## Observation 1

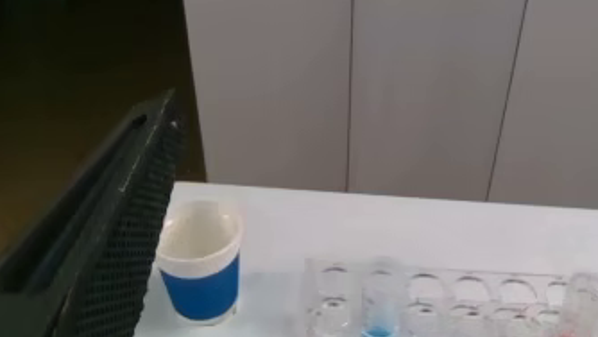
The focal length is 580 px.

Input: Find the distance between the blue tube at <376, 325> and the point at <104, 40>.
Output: Roughly 266.7 cm.
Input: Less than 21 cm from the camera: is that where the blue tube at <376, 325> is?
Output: No.
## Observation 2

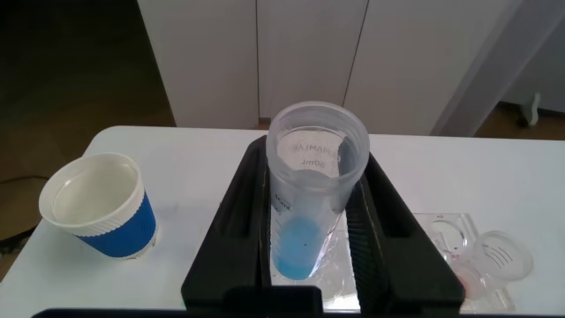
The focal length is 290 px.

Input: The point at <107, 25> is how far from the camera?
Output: Roughly 223.5 cm.
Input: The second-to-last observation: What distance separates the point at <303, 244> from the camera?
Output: Roughly 60.8 cm.
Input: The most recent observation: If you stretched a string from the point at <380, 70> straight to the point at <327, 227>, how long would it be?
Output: Roughly 110.1 cm.
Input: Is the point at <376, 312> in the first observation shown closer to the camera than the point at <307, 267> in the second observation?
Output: No.
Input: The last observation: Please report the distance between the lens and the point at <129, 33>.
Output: Roughly 216.7 cm.
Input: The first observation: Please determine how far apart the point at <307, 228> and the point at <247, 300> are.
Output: Roughly 10.8 cm.
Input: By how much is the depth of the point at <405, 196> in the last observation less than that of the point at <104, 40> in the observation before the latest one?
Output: 246.2 cm.
